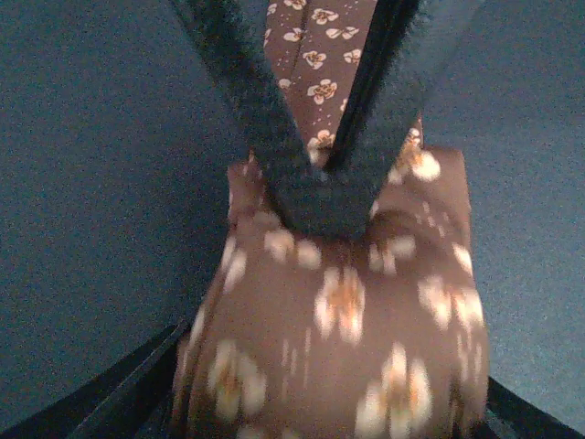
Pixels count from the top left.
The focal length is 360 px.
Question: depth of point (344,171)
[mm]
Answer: ~69 millimeters

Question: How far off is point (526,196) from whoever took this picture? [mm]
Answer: ~117 millimeters

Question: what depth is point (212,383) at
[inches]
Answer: ~2.2 inches

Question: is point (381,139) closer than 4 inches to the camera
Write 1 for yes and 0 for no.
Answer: 1

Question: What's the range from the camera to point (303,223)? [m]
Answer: ~0.072 meters

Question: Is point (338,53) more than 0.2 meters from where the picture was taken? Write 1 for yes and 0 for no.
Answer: 0

